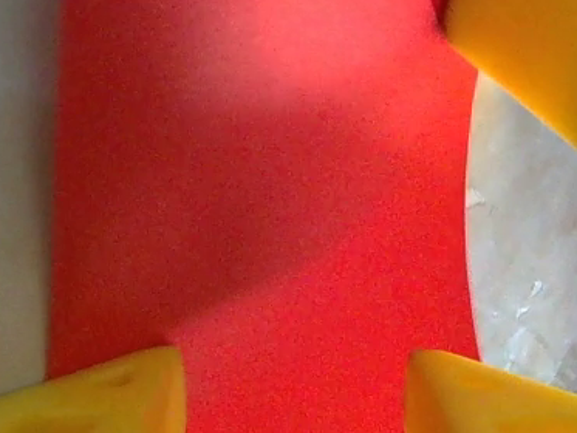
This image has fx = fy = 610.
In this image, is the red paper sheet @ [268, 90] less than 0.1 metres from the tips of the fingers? yes
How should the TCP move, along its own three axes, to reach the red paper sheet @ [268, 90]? left by 0.004 metres / up by 0.041 metres / forward by 0.016 metres
